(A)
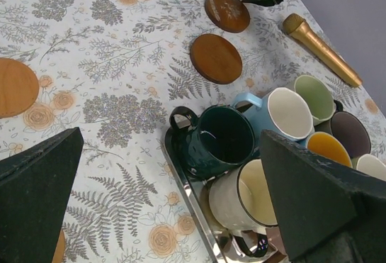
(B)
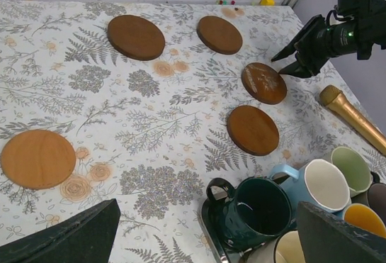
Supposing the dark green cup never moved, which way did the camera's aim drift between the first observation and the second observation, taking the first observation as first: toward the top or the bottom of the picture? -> the top
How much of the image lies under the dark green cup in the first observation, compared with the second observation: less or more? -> more
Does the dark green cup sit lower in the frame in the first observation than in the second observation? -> no
